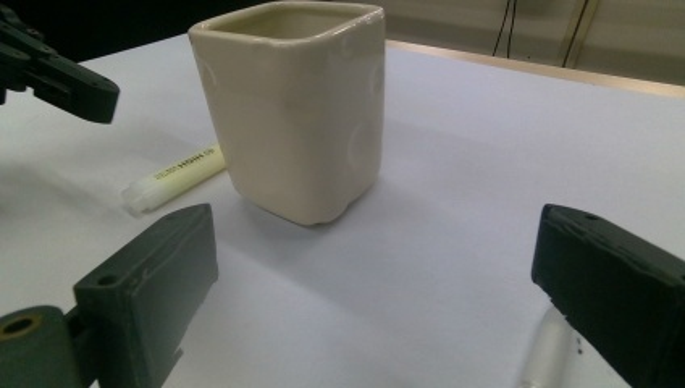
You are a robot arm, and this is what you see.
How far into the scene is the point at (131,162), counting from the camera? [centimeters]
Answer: 28.0 centimeters
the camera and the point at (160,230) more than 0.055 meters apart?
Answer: yes
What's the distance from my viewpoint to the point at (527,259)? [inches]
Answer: 7.3 inches
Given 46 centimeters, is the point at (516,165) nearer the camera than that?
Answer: yes
